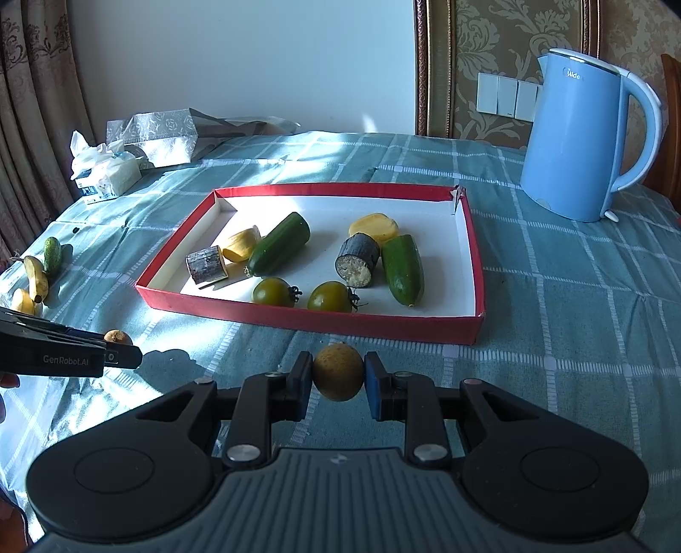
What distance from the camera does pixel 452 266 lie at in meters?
0.292

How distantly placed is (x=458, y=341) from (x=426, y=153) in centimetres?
39.7

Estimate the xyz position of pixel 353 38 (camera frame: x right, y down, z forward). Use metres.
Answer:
(0.037, -0.544, 0.557)

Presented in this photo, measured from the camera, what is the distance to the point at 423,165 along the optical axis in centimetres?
47.0

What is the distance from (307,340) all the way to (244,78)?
0.762 meters

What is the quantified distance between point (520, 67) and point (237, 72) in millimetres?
686

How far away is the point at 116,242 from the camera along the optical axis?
39.2 cm

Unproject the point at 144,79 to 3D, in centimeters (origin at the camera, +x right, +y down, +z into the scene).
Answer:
(-62.6, -66.1, 73.7)

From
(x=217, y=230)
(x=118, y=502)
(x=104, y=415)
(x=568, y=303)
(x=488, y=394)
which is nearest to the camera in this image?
(x=118, y=502)

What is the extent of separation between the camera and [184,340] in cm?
25.9

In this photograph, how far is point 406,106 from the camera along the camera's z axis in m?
0.640

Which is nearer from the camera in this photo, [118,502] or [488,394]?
[118,502]

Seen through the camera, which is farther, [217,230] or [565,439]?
[217,230]

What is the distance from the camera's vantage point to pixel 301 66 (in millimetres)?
638

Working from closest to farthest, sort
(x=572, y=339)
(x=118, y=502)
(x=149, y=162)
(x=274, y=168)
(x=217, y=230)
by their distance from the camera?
(x=118, y=502) → (x=572, y=339) → (x=217, y=230) → (x=274, y=168) → (x=149, y=162)

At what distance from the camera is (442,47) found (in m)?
0.482

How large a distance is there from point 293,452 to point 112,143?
740 millimetres

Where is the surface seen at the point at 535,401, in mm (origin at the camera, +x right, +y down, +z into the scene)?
(146, 88, 189)

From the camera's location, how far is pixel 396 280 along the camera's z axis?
0.255 m

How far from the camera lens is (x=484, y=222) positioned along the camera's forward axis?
0.349 metres

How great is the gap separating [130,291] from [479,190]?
46.8cm

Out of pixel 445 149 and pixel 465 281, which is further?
pixel 445 149

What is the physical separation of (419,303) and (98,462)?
25.0 centimetres
